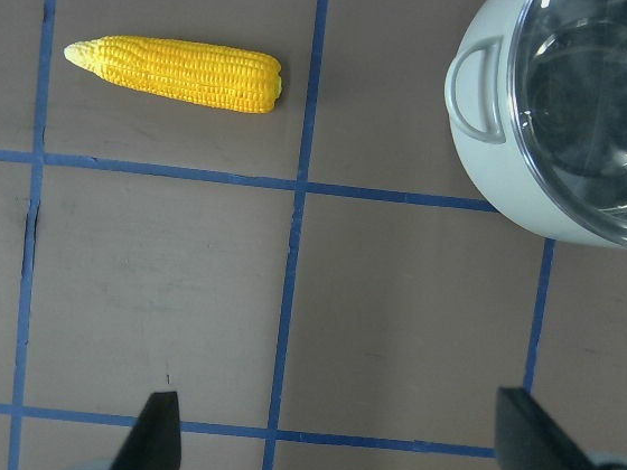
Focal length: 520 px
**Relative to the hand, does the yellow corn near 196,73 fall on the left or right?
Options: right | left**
left

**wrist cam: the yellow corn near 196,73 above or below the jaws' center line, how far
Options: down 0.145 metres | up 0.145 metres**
up 0.145 metres

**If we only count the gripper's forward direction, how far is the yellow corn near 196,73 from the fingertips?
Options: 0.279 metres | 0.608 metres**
0.279 metres

